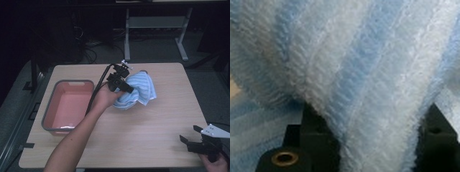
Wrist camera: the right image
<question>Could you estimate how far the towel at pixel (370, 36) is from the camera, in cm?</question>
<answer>8.0</answer>
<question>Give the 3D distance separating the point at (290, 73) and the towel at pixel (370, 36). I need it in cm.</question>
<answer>2.4</answer>
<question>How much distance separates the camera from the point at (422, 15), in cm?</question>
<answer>8.2</answer>
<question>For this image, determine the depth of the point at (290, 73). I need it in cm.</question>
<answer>8.7</answer>
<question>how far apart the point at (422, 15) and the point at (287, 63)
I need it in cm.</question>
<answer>3.7</answer>
